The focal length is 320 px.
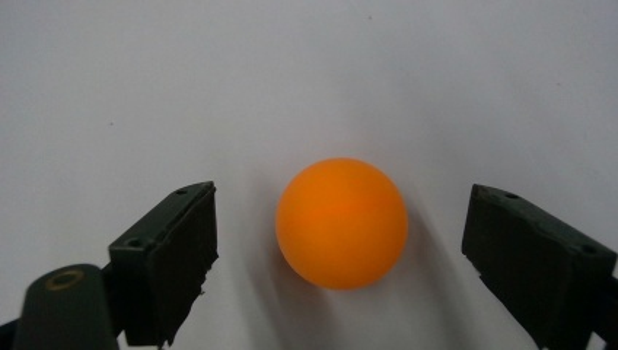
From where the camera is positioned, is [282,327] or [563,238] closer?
[563,238]

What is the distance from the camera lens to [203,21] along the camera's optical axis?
0.495 feet

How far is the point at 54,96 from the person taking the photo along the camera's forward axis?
0.464 ft

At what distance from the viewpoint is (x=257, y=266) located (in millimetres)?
114

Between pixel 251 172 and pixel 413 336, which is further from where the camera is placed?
pixel 251 172

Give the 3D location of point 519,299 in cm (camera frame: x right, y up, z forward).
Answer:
(4.9, -2.9, 7.2)

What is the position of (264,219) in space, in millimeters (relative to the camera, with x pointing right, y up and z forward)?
(-17, -17, 120)

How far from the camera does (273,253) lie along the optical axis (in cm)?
11.6

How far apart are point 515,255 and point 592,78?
0.356 ft

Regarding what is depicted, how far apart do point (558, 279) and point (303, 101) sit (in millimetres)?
103

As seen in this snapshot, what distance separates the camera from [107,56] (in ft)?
0.482

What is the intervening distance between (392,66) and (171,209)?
0.109 m

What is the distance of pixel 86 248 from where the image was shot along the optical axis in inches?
4.71

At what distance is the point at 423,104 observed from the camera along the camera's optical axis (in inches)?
5.17

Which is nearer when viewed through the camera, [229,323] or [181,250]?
[181,250]

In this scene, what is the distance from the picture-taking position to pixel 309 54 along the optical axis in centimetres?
14.2

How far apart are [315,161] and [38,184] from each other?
11.4 centimetres
